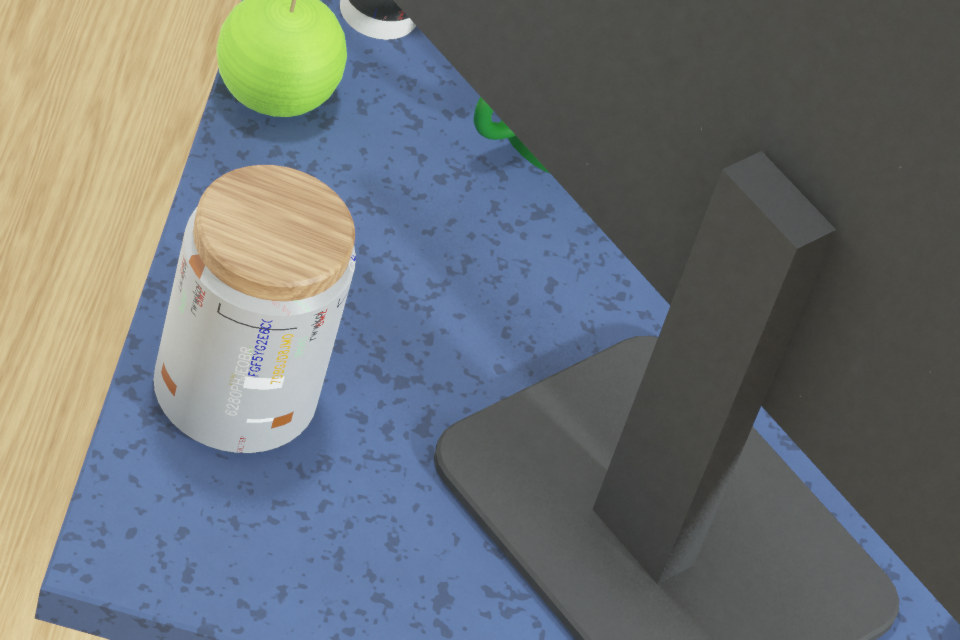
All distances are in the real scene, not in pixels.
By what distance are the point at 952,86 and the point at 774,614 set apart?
1.290 feet

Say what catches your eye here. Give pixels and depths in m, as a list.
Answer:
- jar (255, 308): 1.812 m

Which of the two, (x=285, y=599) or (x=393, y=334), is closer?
(x=285, y=599)

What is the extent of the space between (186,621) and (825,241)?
381 mm

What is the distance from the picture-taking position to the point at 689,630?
1.88m

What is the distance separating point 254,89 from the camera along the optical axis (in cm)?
202.3

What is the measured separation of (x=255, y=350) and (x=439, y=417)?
0.493ft

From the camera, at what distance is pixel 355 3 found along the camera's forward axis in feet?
6.91

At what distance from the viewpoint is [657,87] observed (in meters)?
1.78

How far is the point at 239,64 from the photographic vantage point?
6.629ft

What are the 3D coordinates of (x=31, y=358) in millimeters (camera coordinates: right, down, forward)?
(-357, 31, 2917)

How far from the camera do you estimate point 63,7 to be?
10.393 ft

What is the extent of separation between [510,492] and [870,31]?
15.31 inches

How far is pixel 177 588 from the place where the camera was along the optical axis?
184.4 cm

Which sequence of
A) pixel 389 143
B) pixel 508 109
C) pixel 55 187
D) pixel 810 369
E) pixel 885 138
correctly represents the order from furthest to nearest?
1. pixel 55 187
2. pixel 389 143
3. pixel 508 109
4. pixel 810 369
5. pixel 885 138

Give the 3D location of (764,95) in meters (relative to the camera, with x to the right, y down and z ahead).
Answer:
(0.133, -0.105, 1.712)

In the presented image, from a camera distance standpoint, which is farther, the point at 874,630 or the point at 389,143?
the point at 389,143

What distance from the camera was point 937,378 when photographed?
1689 mm
